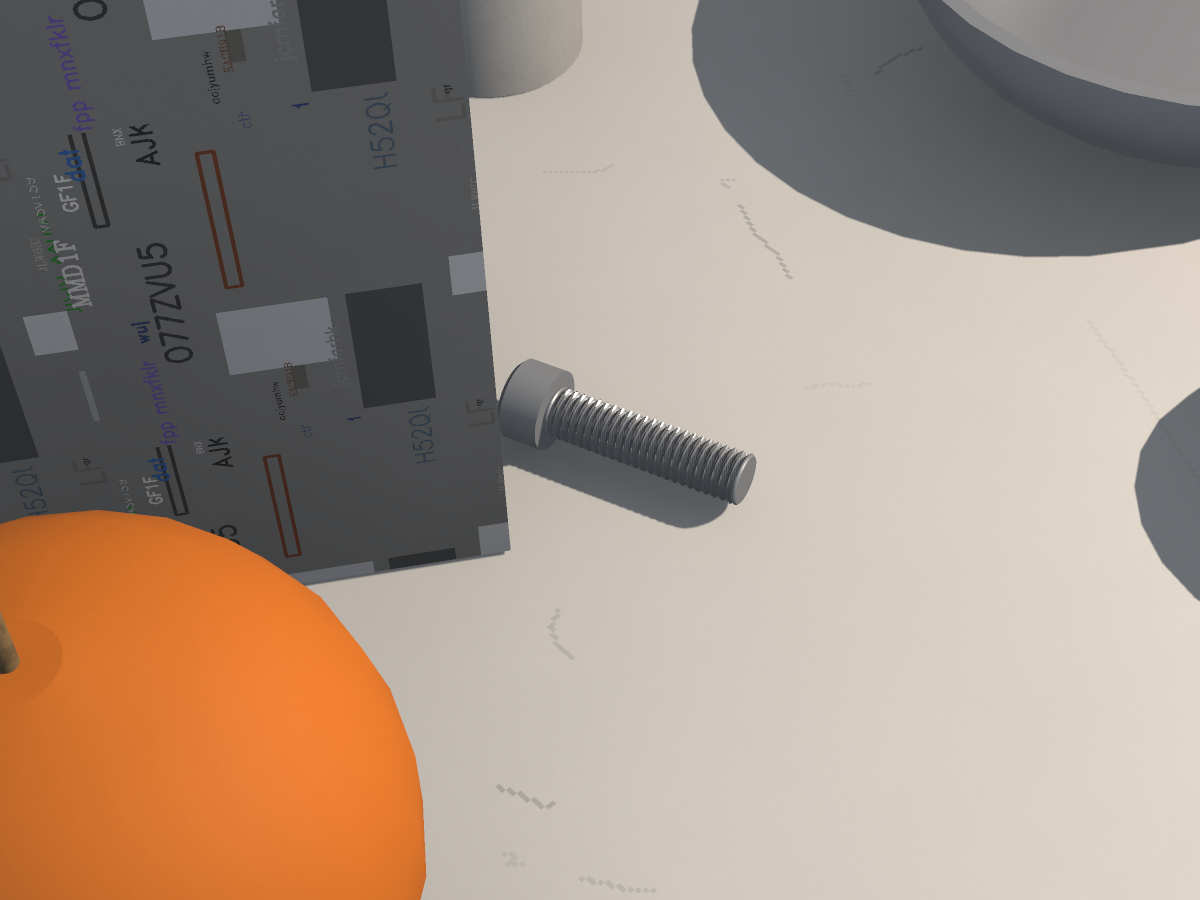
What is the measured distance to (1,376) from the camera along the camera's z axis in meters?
0.24

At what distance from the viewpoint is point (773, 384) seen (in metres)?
0.31

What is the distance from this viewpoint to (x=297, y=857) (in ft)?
0.63

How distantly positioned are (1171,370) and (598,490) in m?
0.09

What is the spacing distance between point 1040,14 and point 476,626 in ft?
0.54

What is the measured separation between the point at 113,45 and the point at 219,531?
80 mm

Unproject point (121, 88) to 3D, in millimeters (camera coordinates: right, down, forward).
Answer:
(-52, -39, 218)

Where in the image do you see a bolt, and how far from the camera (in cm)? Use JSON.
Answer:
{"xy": [616, 433], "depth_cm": 29.1}

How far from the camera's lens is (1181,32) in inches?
14.16

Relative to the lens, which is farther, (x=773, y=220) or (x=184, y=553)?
(x=773, y=220)

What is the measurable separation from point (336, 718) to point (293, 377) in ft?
0.21

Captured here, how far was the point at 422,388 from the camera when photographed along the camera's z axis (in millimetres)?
260

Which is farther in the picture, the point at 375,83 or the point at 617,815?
the point at 617,815

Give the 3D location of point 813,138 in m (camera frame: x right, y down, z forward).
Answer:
(0.037, -0.054, 0.349)

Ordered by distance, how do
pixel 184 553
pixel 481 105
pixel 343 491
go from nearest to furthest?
pixel 184 553 < pixel 343 491 < pixel 481 105

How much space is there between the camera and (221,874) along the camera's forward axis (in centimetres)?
18.8

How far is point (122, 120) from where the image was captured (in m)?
0.22

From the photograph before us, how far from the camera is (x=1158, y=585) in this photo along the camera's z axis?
0.28 m
